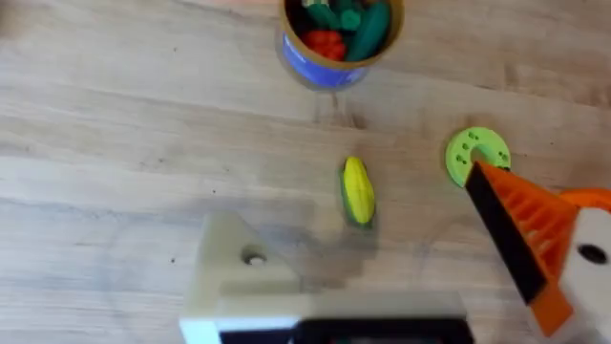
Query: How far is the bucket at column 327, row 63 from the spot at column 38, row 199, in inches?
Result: 13.9 in
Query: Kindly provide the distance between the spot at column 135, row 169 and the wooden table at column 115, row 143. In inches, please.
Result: 1.5 in
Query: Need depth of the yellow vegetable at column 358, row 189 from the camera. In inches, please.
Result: 16.6 in
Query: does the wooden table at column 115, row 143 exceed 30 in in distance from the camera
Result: No
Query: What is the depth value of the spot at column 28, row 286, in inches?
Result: 14.1 in
